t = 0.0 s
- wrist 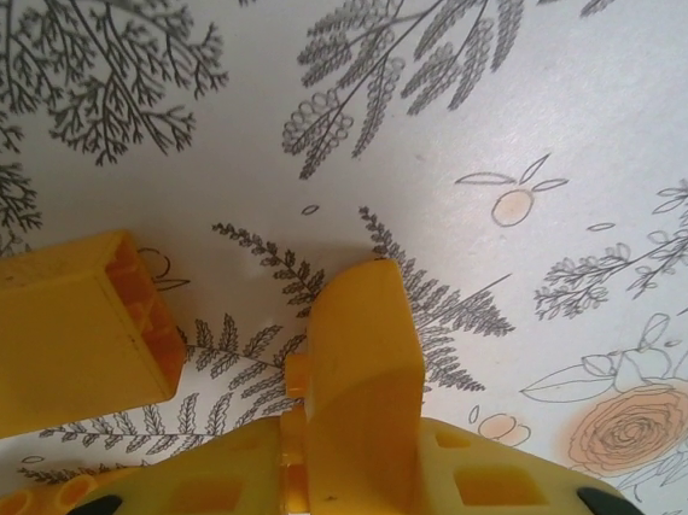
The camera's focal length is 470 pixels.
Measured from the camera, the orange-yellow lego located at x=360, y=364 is 2.8 inches away.
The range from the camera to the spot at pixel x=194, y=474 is 2.8 inches.
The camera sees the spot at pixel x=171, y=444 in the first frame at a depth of 4.7 inches.
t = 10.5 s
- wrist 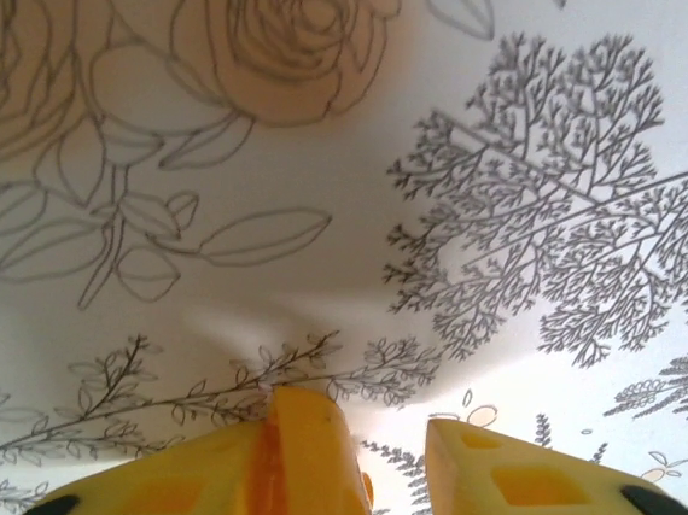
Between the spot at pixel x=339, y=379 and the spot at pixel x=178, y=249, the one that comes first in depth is the spot at pixel x=178, y=249.
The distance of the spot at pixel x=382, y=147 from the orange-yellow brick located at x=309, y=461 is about 2.0 inches.
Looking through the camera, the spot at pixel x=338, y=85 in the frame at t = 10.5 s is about 2.5 inches away.
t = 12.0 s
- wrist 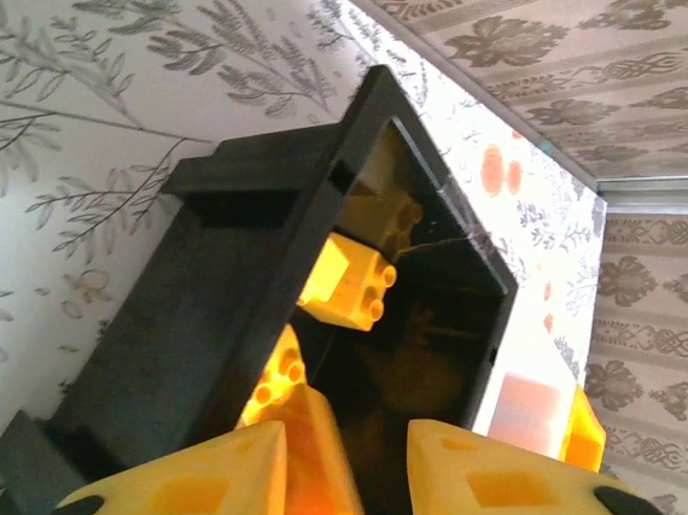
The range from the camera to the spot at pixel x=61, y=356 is 5.5 inches.
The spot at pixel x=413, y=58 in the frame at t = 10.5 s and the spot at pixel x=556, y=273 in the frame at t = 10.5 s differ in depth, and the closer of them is the spot at pixel x=413, y=58 in the frame at t = 10.5 s.
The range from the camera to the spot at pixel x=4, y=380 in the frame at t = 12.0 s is 5.1 inches.
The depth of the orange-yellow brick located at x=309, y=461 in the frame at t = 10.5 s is 3.0 inches.
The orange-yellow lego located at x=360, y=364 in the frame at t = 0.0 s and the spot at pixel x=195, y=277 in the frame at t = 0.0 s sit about 1.7 inches from each other.
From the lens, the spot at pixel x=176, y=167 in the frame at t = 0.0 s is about 3.3 inches away.
